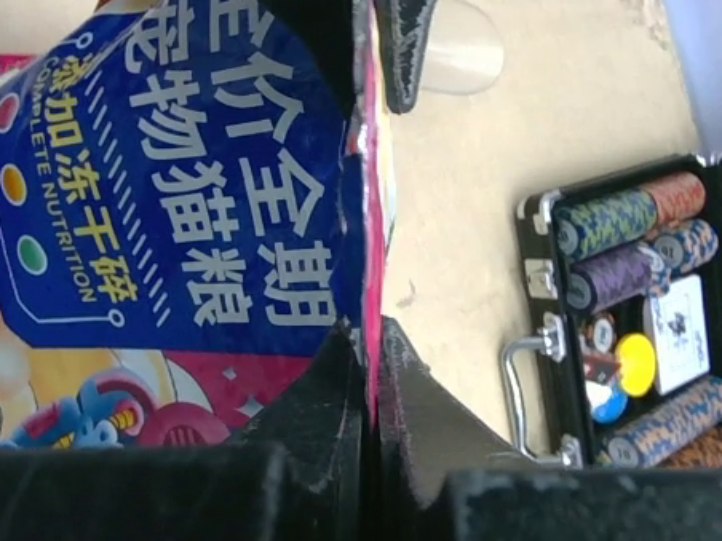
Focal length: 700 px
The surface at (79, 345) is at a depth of 7.7 inches.
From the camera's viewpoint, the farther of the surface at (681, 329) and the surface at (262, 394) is the surface at (681, 329).
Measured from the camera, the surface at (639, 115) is 23.4 inches away.
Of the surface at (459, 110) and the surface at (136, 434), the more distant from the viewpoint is the surface at (459, 110).
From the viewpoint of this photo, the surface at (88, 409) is 7.9 inches away.
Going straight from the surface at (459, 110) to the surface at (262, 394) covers 14.3 inches.
